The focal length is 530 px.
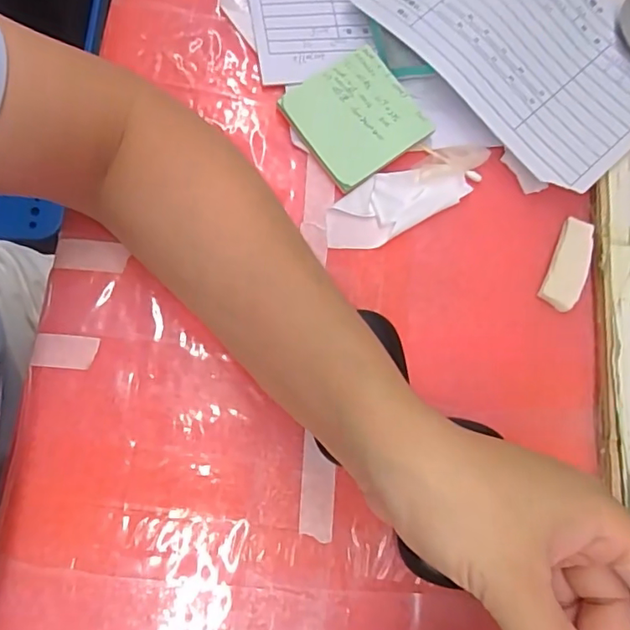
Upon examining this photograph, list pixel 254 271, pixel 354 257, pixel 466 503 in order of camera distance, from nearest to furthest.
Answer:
pixel 466 503 → pixel 254 271 → pixel 354 257

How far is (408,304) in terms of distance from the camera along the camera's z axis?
1.130 feet

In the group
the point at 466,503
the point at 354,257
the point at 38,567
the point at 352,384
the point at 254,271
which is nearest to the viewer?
the point at 466,503

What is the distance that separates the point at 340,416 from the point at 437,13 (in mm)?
295

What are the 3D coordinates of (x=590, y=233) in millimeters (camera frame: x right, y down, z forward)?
(180, -54, 363)

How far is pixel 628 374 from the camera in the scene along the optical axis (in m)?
0.334

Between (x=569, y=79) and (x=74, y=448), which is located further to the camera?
(x=569, y=79)

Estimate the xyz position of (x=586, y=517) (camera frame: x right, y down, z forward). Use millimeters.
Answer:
(98, 74, 200)

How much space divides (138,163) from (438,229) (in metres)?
0.196

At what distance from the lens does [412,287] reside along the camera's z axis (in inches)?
13.63

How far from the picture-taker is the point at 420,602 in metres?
0.304

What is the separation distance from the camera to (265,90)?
36.1cm

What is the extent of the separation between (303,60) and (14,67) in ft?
0.677

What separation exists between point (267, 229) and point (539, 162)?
20.7cm

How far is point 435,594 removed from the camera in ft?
1.004

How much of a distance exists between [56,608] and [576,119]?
43.5 cm

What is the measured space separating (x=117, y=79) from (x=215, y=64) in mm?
115

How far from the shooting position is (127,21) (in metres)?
0.360

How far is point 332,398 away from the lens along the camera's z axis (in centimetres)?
22.1

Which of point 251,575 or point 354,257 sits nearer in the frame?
point 251,575

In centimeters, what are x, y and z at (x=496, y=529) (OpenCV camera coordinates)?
(6.3, 7.6, 19.2)

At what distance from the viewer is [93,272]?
12.41 inches
